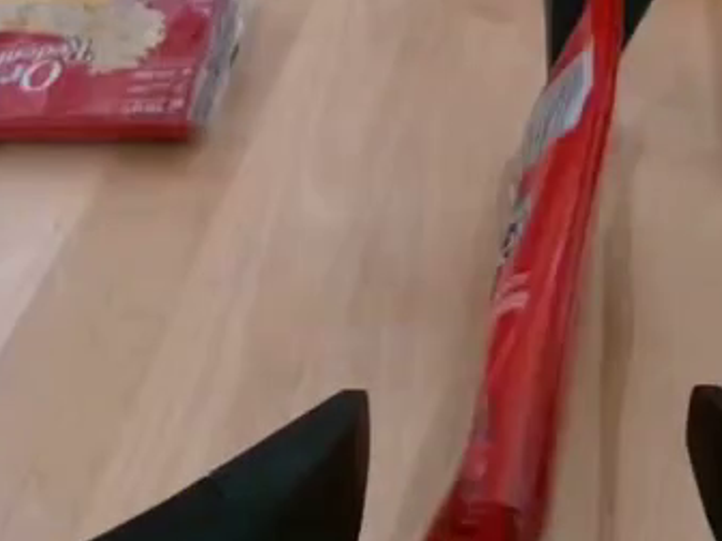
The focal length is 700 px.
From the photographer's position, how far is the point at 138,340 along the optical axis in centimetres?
23.7

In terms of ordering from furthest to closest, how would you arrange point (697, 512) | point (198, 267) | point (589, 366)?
point (198, 267)
point (589, 366)
point (697, 512)

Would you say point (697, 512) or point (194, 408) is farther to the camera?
point (194, 408)

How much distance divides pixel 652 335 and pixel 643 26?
0.574ft

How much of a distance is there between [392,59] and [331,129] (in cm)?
5.1

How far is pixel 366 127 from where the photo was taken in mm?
291

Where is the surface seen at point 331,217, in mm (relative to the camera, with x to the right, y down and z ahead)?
(-9, -19, 263)

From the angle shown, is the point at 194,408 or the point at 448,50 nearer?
the point at 194,408

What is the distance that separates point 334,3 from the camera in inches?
13.51

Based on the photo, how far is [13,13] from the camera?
32.3 centimetres

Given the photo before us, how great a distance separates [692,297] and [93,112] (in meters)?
0.23

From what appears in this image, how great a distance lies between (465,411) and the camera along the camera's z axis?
0.21m

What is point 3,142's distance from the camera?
0.30m

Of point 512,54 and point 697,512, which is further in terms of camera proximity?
point 512,54

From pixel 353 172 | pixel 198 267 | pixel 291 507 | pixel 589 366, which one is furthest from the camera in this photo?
pixel 353 172

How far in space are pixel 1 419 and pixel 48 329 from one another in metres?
0.03

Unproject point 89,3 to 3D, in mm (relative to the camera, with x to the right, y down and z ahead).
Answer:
(-115, -115, 327)

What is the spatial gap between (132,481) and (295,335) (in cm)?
6.4

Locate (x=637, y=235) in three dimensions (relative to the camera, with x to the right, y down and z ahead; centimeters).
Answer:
(10.3, -1.3, 24.8)

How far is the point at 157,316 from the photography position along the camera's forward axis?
0.793ft

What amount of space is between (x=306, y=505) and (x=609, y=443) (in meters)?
0.15

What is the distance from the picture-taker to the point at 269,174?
278mm

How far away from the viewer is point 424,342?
0.748 ft
